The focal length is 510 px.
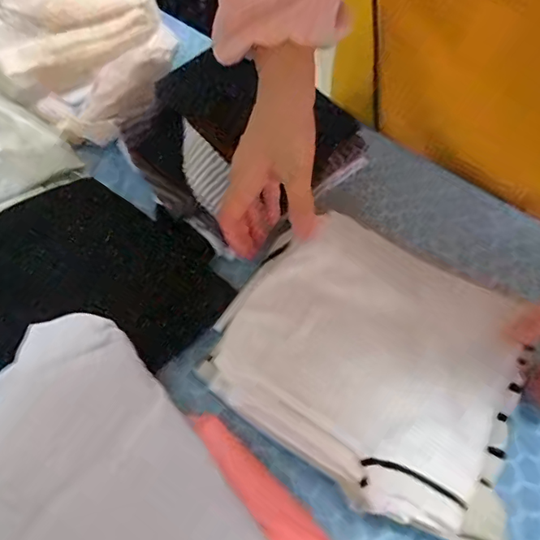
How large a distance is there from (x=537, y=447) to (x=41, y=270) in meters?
0.46

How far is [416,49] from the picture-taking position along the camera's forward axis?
535 millimetres

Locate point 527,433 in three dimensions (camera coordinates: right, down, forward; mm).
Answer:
(198, 127, 438)

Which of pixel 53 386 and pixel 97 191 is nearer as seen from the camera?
pixel 53 386

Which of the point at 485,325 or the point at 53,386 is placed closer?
the point at 53,386

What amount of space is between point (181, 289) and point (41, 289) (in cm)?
14.1

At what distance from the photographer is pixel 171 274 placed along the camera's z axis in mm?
497

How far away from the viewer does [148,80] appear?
569mm

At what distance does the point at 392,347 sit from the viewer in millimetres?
417

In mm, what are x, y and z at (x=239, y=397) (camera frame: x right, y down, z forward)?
(-26, 98, 399)

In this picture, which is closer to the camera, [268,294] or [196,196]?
[268,294]

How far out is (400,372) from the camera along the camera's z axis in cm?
40.6

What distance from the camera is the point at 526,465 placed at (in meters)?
0.43

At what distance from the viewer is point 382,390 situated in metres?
0.39

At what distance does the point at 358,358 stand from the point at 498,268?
188 mm

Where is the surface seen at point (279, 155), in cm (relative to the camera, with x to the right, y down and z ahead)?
(0.5, -8.5, 38.0)

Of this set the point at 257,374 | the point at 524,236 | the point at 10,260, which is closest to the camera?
the point at 257,374

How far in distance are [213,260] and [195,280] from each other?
26 millimetres

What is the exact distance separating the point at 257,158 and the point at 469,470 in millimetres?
264

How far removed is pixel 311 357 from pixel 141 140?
288 millimetres

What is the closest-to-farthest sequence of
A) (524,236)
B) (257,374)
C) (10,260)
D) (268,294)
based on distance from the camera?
(257,374) → (268,294) → (10,260) → (524,236)

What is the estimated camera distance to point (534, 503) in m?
0.41

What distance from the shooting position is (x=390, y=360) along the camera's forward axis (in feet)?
1.35
